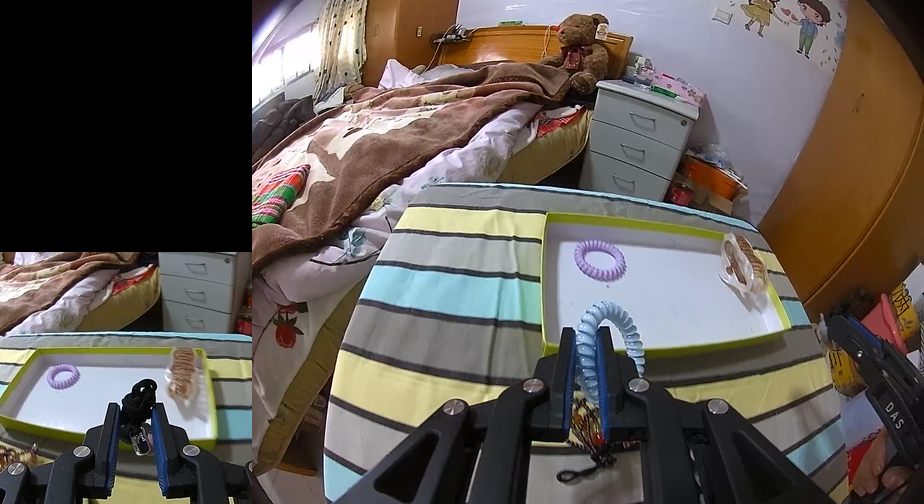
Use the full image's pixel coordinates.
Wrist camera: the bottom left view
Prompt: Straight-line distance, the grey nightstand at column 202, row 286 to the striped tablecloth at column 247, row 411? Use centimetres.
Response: 81.6 cm

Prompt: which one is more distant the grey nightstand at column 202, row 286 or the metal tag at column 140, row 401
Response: The grey nightstand

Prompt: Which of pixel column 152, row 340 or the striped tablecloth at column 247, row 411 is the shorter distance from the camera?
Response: The striped tablecloth at column 247, row 411

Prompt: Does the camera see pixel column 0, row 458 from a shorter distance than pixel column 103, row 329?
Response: Yes

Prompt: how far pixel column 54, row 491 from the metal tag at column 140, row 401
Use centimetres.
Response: 7.1 cm

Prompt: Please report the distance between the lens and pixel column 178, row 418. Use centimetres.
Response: 25.5 cm

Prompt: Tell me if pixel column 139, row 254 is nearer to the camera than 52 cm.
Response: No

